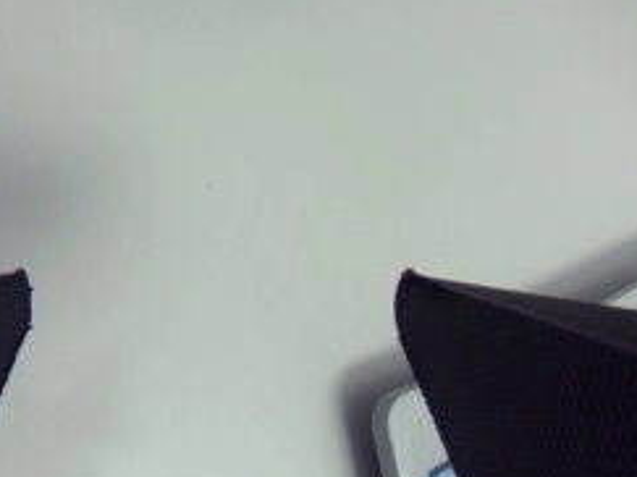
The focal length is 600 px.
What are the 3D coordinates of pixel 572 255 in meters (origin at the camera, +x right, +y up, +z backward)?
(0.173, -0.017, -0.380)

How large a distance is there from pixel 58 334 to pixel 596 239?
35.5 cm

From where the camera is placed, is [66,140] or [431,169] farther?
[431,169]

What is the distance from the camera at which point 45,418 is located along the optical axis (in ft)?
0.672

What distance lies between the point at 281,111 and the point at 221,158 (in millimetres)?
44

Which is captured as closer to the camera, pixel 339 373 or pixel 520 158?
pixel 339 373

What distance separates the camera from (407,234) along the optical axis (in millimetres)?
312

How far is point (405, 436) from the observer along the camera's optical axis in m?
0.245

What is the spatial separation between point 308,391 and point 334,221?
83mm

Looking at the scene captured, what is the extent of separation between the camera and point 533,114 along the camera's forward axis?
0.397m

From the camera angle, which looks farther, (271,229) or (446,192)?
(446,192)

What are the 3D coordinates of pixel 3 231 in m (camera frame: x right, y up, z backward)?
(-0.122, -0.001, -0.212)

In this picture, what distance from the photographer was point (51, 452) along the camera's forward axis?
7.98 inches

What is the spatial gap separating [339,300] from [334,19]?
159 millimetres

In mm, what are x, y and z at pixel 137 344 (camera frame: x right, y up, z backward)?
(-71, -44, -230)

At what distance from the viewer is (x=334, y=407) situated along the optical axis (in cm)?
26.7

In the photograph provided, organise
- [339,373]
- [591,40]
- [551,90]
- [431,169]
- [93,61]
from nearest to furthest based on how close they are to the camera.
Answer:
[93,61], [339,373], [431,169], [551,90], [591,40]

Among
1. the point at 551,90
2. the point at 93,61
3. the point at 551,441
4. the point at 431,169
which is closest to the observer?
the point at 551,441

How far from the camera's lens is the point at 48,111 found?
0.231 metres

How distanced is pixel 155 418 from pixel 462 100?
25.8cm

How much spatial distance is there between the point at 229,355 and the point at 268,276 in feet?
0.131

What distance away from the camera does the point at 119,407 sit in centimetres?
22.0

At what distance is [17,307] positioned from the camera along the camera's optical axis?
10.3 cm
